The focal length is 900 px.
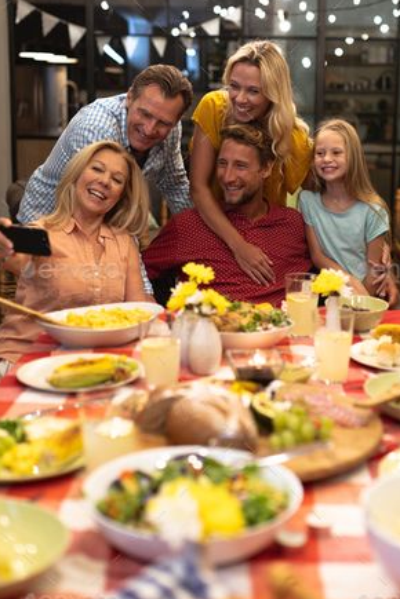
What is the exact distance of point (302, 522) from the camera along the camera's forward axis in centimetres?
119

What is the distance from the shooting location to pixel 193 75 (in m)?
8.09

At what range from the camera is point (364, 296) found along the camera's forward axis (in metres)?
2.43

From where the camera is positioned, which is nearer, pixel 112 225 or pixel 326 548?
pixel 326 548

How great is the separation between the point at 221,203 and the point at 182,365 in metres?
1.15

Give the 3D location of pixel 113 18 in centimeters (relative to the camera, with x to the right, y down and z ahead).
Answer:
(-77, -251, 797)

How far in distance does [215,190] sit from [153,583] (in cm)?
229

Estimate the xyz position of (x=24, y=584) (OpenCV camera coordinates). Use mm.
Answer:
(-189, 307, 990)

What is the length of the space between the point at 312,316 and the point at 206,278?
0.91 feet

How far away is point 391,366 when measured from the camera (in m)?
1.92

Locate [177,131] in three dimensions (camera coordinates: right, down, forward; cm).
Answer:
(-8, -61, 324)

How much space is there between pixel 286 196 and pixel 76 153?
739 millimetres

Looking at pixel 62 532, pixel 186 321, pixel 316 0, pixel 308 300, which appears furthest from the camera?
pixel 316 0

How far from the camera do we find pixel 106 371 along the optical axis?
1.78 meters

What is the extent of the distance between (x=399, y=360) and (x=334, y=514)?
0.77m

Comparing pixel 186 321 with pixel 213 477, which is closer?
pixel 213 477

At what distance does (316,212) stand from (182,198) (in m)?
0.53

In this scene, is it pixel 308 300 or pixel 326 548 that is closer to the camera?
pixel 326 548

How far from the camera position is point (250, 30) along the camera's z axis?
26.1 ft

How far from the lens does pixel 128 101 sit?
3023 millimetres

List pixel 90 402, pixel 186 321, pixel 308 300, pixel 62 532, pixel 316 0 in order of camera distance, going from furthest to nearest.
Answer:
pixel 316 0 > pixel 308 300 > pixel 186 321 > pixel 90 402 > pixel 62 532

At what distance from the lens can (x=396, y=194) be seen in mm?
7635

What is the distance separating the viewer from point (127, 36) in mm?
7993
